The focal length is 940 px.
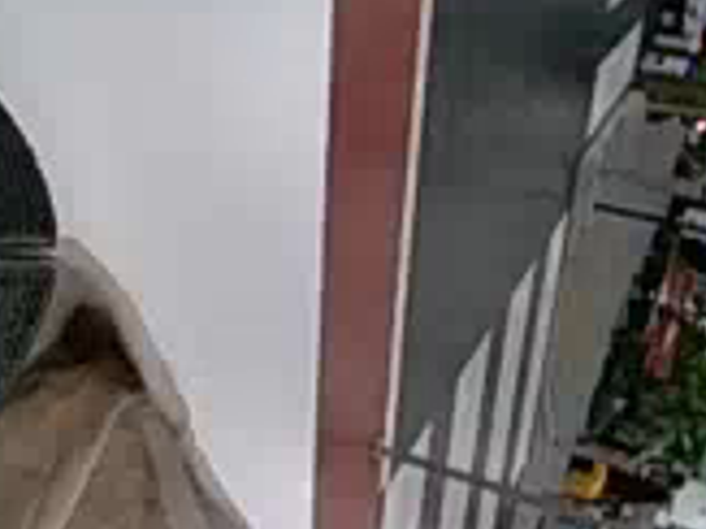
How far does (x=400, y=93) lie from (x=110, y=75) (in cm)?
284.7

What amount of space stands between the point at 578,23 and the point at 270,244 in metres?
5.348

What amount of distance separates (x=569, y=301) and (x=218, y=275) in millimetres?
7071

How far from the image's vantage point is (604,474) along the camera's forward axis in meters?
9.424

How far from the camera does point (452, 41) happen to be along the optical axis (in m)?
3.536

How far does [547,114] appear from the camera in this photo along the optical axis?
5.354 meters

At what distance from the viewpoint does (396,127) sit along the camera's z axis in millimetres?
3227

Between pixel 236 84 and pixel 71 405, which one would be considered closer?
pixel 71 405

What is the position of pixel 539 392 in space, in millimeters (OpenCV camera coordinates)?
(1414, 968, 7111)

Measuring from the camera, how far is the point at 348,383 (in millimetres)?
3421

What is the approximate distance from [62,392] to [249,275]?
0.576 feet

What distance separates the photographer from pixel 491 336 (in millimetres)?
5315

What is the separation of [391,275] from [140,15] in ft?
10.467

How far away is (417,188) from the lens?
3.563m

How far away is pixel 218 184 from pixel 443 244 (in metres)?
3.594

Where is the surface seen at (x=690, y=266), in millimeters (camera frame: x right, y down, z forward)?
(4677, 28, 12893)

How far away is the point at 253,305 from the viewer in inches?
21.94

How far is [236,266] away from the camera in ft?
1.714

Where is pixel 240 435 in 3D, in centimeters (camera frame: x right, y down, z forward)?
(-7.0, 10.6, 58.6)
